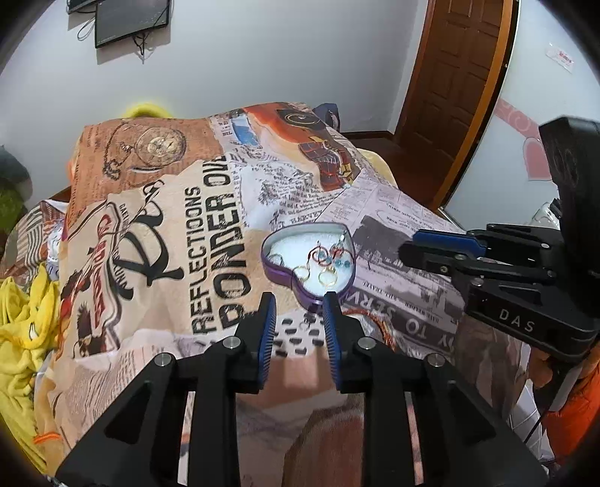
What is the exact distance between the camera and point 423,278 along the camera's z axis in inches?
9.49

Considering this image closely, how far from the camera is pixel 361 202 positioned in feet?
1.100

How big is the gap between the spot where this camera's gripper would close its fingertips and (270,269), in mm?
99

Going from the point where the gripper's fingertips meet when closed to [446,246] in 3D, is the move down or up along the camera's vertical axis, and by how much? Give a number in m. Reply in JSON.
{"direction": "up", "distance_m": 0.031}

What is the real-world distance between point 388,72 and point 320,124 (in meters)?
1.509

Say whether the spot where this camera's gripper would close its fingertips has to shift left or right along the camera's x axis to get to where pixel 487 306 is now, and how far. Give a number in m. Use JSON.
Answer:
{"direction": "right", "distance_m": 0.082}

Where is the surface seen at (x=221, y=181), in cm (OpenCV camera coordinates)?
(-11.5, -8.9, 31.7)

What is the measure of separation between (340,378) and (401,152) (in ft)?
7.241

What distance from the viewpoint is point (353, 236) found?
288 mm

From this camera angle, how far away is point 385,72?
1.441m

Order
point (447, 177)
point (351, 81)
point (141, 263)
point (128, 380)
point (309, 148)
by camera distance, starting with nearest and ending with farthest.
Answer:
1. point (128, 380)
2. point (141, 263)
3. point (309, 148)
4. point (447, 177)
5. point (351, 81)

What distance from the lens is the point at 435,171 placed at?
1.653 metres

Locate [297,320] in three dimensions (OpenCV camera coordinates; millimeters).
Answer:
(-3, 76, 212)

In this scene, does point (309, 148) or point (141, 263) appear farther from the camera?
point (309, 148)

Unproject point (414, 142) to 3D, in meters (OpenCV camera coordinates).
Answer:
(1.020, -0.883, 1.749)

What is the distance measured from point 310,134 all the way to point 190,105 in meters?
0.905

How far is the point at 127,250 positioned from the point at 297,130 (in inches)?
20.97

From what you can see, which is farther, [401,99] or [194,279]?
[401,99]

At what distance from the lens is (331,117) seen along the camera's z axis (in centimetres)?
128.6

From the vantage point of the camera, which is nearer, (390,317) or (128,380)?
(128,380)

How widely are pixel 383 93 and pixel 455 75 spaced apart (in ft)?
2.257

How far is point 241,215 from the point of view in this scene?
0.284 meters

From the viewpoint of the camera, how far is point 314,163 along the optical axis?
0.413 meters

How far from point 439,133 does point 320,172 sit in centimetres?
172.4

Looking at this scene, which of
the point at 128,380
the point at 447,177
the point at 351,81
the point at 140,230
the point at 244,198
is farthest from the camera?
the point at 351,81

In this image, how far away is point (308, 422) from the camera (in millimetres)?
133

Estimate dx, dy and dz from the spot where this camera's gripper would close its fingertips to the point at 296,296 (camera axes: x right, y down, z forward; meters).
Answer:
(-0.004, 0.020, 0.094)
